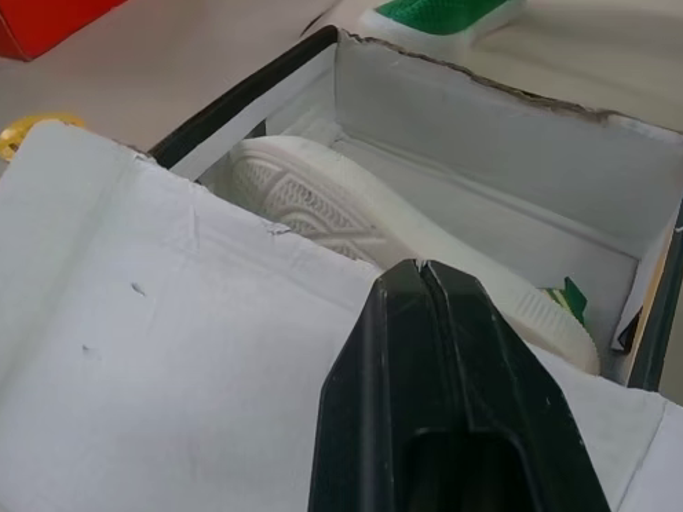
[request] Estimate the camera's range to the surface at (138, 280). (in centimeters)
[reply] Approximately 14.1 cm
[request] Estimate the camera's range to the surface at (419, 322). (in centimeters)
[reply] Approximately 7.0 cm
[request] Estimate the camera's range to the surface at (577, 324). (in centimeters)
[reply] Approximately 16.4 cm
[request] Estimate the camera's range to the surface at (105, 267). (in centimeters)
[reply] Approximately 14.6 cm
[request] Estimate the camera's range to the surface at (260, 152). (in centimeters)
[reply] Approximately 19.3 cm
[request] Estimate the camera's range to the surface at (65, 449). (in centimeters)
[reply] Approximately 13.9 cm
